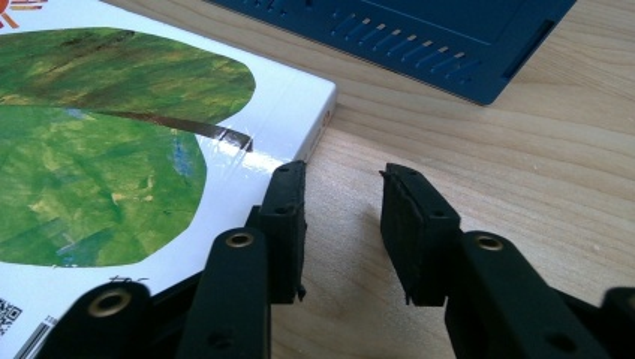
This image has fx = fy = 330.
measured depth of the surface at [258, 234]: 6.9 centimetres
the glossy book cover at [247, 153] depth estimate: 10.4 centimetres
the surface at [399, 26] depth from viewpoint: 12.4 centimetres
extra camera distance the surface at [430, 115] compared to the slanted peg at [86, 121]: Slanted peg not visible
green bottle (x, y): Not in view
